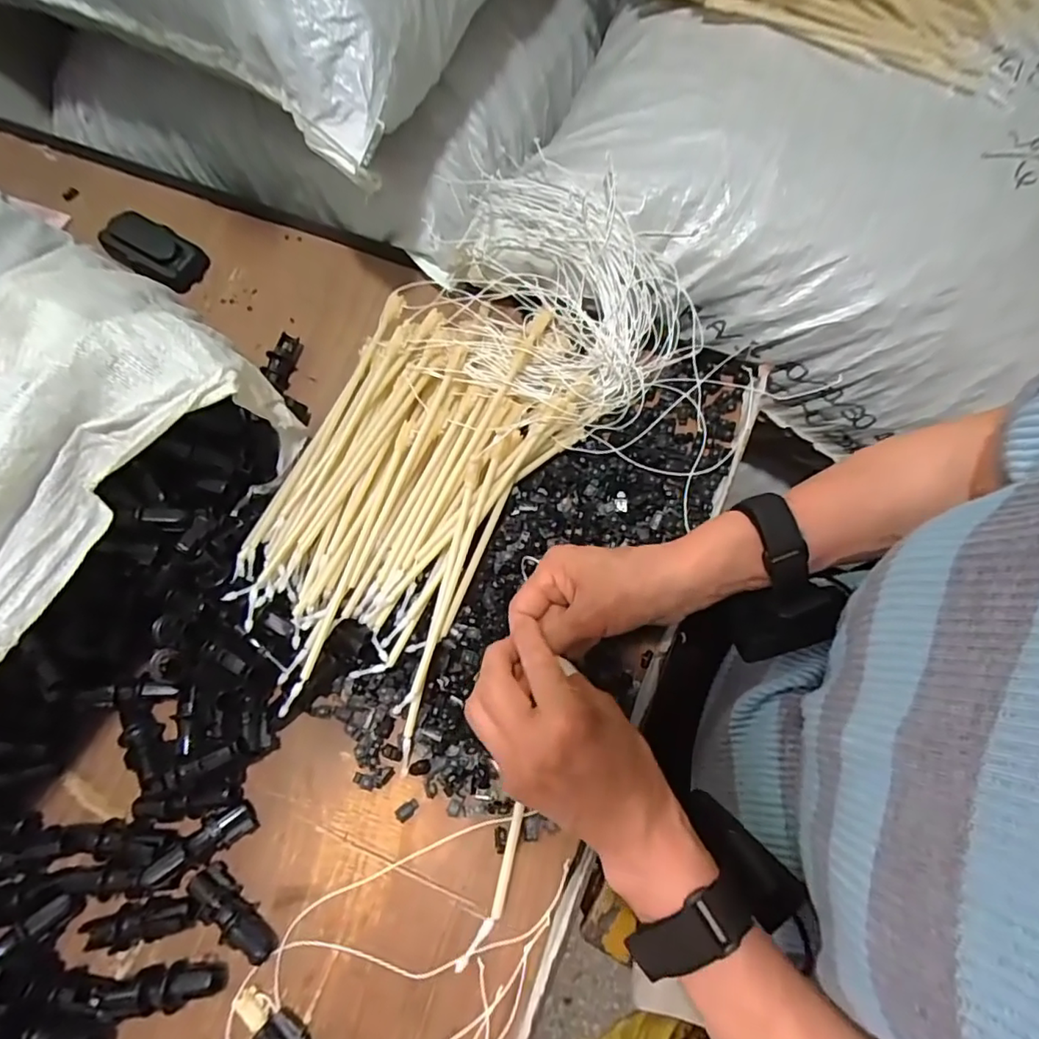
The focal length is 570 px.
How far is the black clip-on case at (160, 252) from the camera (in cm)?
55.8
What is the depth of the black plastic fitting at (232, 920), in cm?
36.1
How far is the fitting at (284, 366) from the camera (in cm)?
51.3
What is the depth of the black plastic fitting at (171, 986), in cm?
34.9
